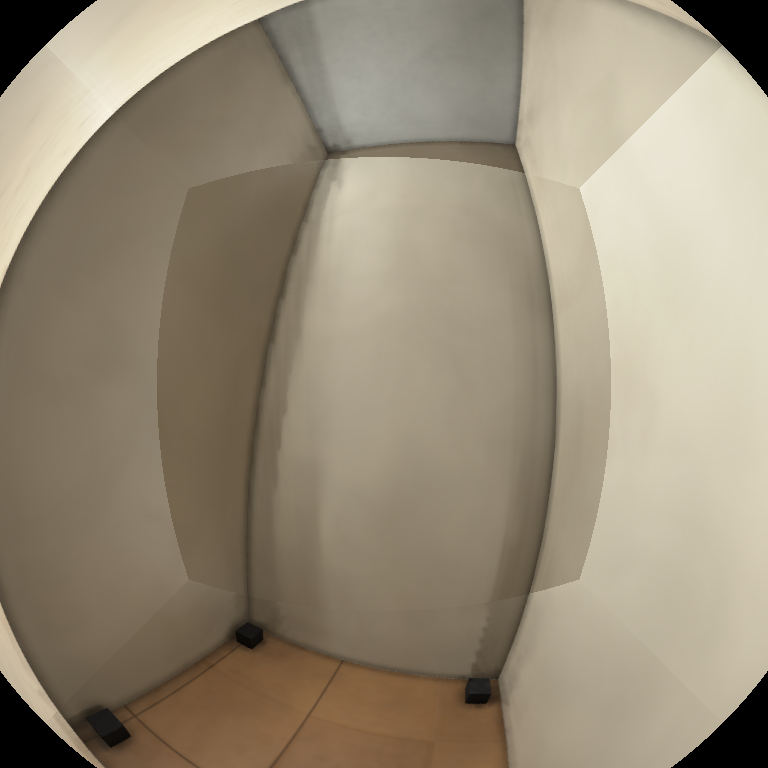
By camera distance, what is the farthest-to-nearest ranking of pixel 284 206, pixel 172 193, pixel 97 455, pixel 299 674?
pixel 284 206
pixel 299 674
pixel 172 193
pixel 97 455

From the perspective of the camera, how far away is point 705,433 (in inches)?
6.98

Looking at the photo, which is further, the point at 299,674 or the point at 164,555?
the point at 299,674

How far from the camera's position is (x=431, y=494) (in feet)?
2.488

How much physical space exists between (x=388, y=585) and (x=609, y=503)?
654mm

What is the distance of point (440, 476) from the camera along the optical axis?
2.505 ft

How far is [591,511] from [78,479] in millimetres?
1012

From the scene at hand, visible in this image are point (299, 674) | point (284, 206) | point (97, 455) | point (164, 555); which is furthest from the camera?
point (284, 206)

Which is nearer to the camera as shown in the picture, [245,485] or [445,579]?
[445,579]

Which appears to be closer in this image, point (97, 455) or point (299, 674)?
point (97, 455)

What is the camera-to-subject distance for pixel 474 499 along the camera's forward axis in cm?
73.0

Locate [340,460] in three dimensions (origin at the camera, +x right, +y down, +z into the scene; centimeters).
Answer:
(-12.9, 22.7, 83.2)

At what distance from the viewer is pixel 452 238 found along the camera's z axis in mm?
900

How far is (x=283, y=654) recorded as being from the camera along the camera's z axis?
2.135 feet

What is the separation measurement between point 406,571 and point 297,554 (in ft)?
1.167

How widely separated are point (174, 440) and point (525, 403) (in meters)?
0.942

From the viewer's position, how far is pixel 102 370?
0.379 meters

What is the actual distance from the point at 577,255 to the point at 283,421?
98.2cm

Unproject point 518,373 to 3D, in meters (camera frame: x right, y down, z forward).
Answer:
(0.387, -0.030, 0.771)

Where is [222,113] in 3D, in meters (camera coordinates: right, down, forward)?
(-0.479, -0.803, 0.488)

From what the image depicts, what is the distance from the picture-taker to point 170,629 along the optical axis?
0.432m

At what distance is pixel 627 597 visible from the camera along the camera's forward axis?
23.3 cm

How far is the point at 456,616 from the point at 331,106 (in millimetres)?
2019
